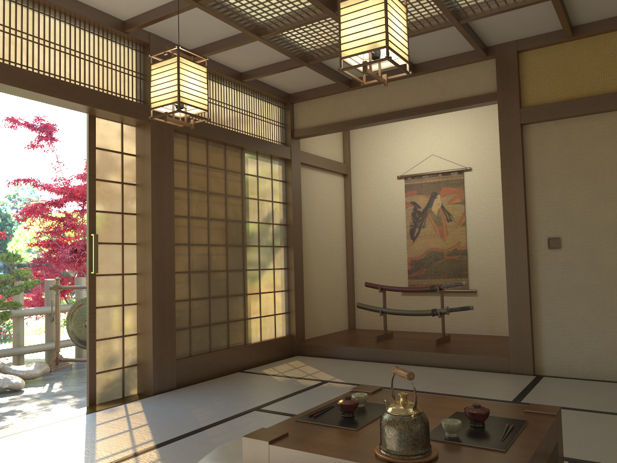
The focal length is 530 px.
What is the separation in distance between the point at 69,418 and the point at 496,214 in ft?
16.0

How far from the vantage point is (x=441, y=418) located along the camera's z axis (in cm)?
228

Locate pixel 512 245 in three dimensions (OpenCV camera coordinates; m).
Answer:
(1.83, 0.12, 4.79)

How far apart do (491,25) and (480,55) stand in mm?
419

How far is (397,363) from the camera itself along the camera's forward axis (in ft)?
17.6

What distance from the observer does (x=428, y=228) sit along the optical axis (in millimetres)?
6692

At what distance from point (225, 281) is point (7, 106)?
6.92 meters

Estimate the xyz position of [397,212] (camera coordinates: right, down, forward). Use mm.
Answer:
(1163, -247, 6946)

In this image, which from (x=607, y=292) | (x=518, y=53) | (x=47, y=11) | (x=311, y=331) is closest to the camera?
(x=47, y=11)

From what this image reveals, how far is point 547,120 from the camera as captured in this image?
185 inches

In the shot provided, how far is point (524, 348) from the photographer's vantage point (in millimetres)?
4699

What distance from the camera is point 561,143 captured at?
467cm

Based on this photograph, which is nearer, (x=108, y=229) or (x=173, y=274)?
(x=108, y=229)

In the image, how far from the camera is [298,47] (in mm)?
4787

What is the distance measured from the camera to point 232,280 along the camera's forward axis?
5.32 m

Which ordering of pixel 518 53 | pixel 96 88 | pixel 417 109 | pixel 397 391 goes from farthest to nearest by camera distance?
pixel 417 109 > pixel 518 53 > pixel 96 88 > pixel 397 391

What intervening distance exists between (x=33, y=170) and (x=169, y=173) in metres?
6.56

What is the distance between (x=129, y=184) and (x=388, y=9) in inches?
118

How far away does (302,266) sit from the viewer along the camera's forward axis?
621 centimetres

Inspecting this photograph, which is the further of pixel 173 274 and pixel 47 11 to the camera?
pixel 173 274

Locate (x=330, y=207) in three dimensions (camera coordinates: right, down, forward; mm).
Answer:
(287, -311, 6975)

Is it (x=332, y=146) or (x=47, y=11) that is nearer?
(x=47, y=11)

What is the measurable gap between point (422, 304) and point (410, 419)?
504 cm
